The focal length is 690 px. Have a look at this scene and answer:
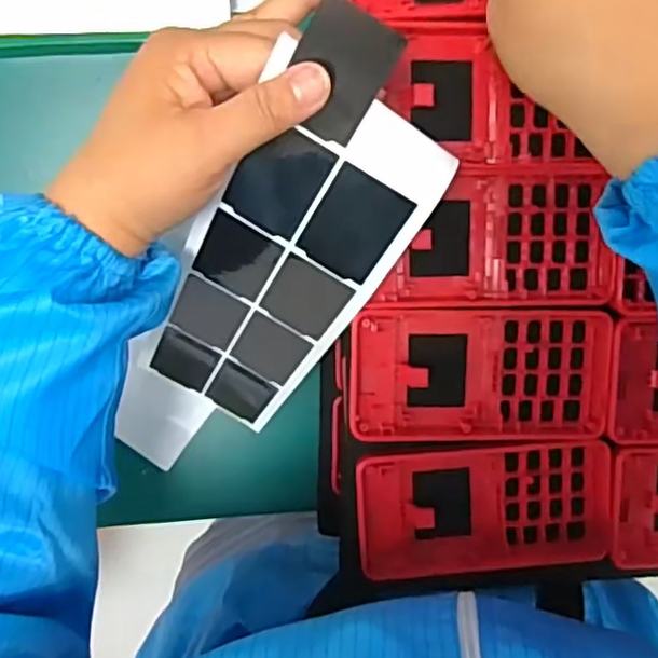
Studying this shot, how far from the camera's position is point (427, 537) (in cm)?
34.4

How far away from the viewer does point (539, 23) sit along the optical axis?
25.3 centimetres

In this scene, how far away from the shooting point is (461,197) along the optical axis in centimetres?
32.4

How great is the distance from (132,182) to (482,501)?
22.1 centimetres

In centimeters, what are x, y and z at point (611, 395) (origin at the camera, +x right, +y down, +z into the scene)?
(13.4, 3.2, 33.0)

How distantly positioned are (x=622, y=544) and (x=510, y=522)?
0.055 m

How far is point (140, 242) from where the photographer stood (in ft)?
0.907

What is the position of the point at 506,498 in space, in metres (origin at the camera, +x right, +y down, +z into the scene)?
(0.088, 0.085, 0.345)

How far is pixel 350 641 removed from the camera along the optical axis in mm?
248

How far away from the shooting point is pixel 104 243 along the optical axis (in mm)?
268

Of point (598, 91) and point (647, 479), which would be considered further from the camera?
point (647, 479)

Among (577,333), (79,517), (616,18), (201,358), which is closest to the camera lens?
(616,18)

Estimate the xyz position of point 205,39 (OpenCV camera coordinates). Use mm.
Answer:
(-46, -107, 256)

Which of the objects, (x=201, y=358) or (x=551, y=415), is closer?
(x=551, y=415)

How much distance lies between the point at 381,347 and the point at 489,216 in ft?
0.262

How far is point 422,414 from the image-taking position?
1.096ft

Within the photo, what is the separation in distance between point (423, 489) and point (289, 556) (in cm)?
11.6

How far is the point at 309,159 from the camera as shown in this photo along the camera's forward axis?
278mm

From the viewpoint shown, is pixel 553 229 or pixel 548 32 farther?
pixel 553 229

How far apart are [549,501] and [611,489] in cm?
3.0

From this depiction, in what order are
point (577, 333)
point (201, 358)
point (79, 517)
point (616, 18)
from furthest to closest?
point (201, 358) > point (577, 333) > point (79, 517) > point (616, 18)

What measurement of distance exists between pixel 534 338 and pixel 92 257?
0.670 feet

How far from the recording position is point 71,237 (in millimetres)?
262
